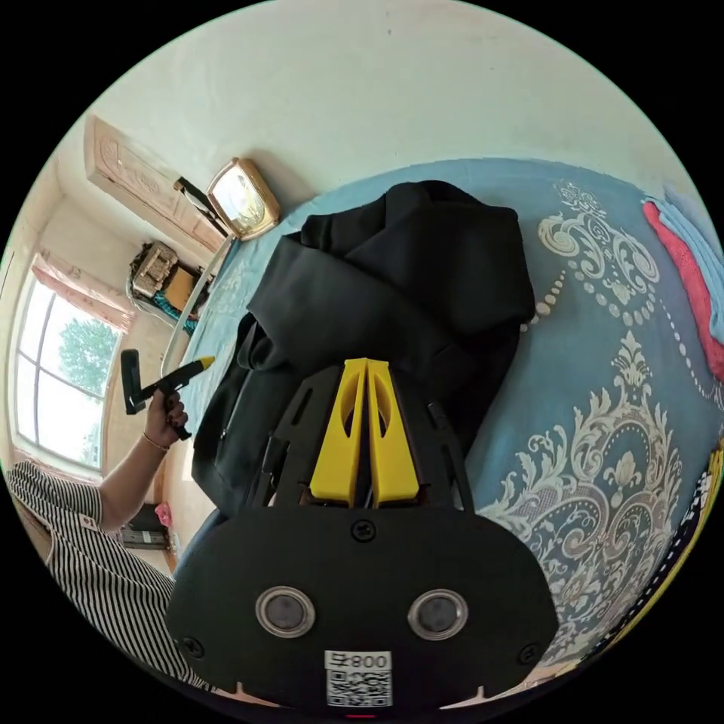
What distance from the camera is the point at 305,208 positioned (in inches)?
24.67

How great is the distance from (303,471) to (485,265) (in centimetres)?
26.0

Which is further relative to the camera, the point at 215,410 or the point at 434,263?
the point at 215,410

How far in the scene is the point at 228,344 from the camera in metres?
0.555

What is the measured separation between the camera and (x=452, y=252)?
22.3cm

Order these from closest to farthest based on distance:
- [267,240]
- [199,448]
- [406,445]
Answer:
[406,445]
[199,448]
[267,240]

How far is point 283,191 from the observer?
63.3cm

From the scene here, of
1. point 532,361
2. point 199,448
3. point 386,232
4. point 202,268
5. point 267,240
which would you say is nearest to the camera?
point 532,361

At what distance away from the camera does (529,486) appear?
150mm

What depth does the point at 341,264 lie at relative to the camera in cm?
29.6

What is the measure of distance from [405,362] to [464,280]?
11.7cm

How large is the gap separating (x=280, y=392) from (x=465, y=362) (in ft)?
0.983

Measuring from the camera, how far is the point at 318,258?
0.334 m

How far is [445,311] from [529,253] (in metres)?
0.174

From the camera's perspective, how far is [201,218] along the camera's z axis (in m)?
0.998

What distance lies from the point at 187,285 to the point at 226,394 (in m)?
2.242

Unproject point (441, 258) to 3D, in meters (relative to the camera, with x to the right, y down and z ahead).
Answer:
(0.094, -0.131, 0.228)

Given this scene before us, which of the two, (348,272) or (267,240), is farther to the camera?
(267,240)

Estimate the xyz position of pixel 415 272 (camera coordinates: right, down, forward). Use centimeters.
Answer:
(6.1, -11.3, 23.7)

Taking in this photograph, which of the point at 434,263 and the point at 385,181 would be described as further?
the point at 385,181

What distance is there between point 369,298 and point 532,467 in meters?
0.263

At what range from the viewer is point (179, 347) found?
205.3 cm

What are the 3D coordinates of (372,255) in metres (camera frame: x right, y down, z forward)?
(0.011, -0.157, 0.275)
